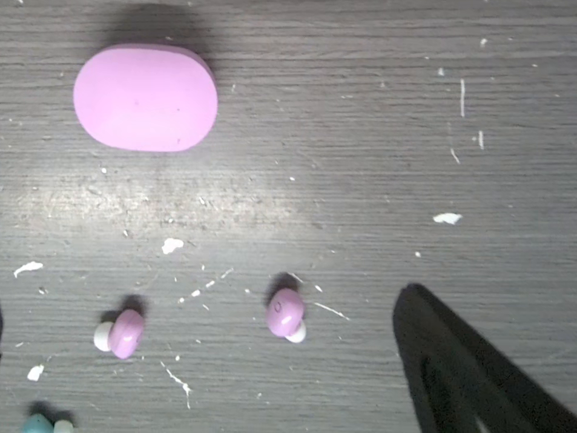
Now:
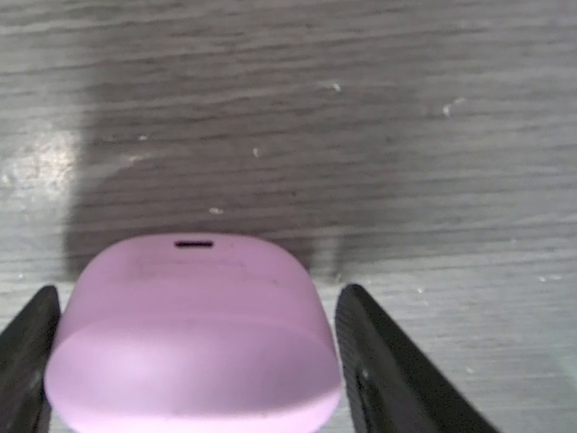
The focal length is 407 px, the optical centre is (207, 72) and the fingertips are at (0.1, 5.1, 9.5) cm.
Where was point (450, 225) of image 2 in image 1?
[287, 56]
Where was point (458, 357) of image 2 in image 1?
[304, 154]
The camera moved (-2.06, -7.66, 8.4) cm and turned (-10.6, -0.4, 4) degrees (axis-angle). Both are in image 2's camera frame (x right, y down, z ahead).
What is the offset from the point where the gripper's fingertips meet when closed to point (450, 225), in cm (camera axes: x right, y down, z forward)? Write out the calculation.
Match in image 1: (287, 56)
Lens distortion: small
Without the rotation = (287, 56) rotated by (10.6, 0.4, -4) degrees = (288, -27)
Shift in y = -27 - 225 = -252 px
Pixels from centre = -27 - 72 = -99 px
Depth = (focal length * move down - pixels from centre * move ahead) / shift = (407 * (-7.66) - (-99) * 8.4) / (-252) = (-3117.62 - (-831.6)) / (-252) = -2286.02 / (-252) = 9.1 cm
Right of the camera ≈ 5.5 cm
Down from the camera ≈ 3.2 cm
From the fingertips = (right, down, depth) - fingertips = (5.5, 3.2, 9.1) - (0.1, 5.1, 9.5) = (5.4, -1.9, -0.4) cm
Between the fingers? no
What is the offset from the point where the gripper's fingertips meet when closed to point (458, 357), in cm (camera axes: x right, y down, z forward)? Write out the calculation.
Match in image 1: (304, 154)
Lens distortion: small
Without the rotation = (304, 154) rotated by (10.6, 0.4, -4) degrees = (308, 71)
Shift in y = 71 - 357 = -286 px
Pixels from centre = 71 - 72 = -1 px
Depth = (focal length * move down - pixels from centre * move ahead) / shift = (407 * (-7.66) - (-1) * 8.4) / (-286) = (-3117.62 - (-8.4)) / (-286) = -3109.22 / (-286) = 10.9 cm
Right of the camera ≈ 6.8 cm
Down from the camera ≈ 7.1 cm
From the fingertips = (right, down, depth) - fingertips = (6.8, 7.1, 10.9) - (0.1, 5.1, 9.5) = (6.7, 2.0, 1.4) cm
Between the fingers? no
